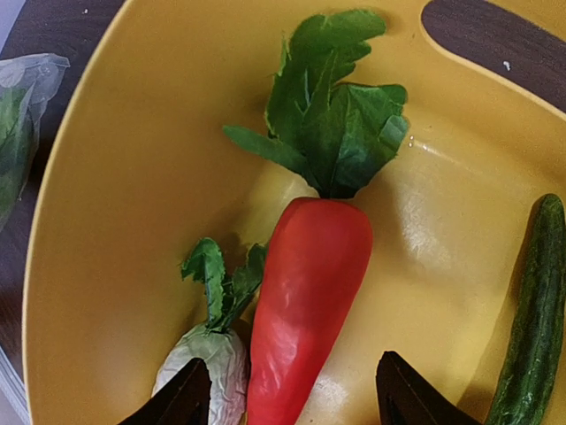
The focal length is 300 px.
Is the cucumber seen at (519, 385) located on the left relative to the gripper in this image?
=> No.
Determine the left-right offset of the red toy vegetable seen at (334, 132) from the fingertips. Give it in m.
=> 0.019 m to the right.
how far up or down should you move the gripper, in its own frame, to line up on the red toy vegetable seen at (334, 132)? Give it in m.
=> 0.067 m up.
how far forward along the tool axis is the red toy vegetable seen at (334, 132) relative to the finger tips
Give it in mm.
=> About 67 mm.
